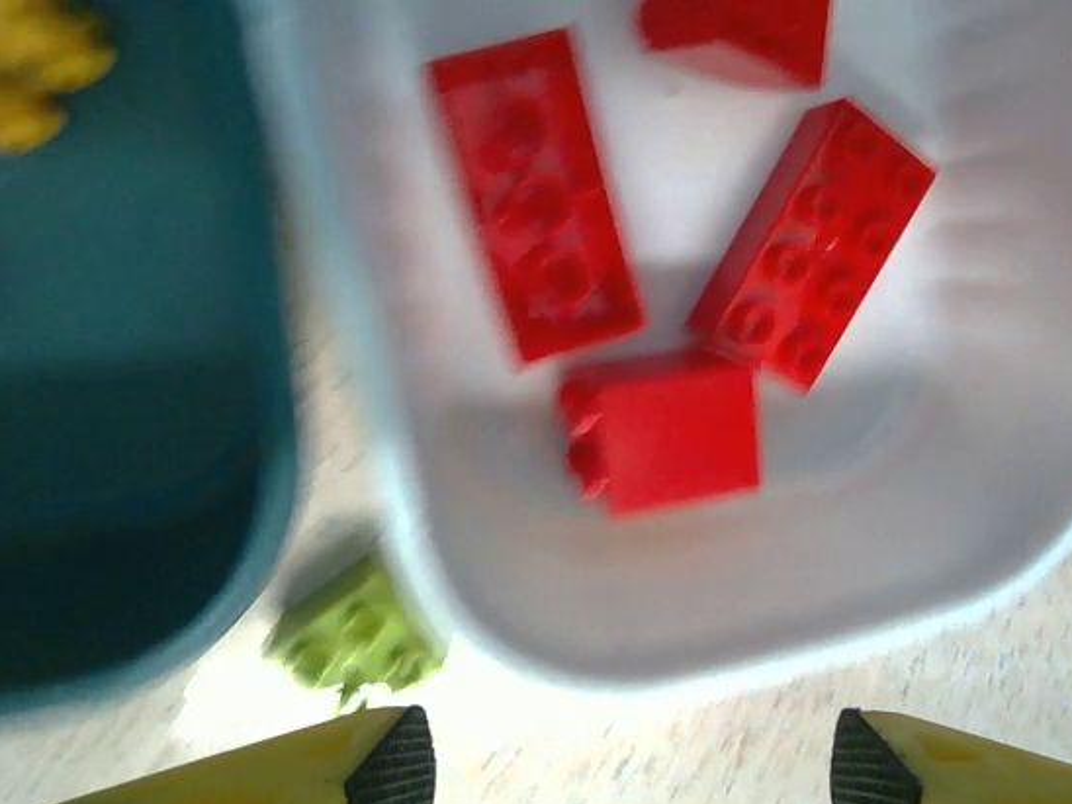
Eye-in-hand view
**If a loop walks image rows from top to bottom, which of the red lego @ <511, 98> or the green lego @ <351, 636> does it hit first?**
the red lego

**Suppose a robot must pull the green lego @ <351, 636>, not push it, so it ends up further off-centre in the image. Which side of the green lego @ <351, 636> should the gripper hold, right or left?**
left

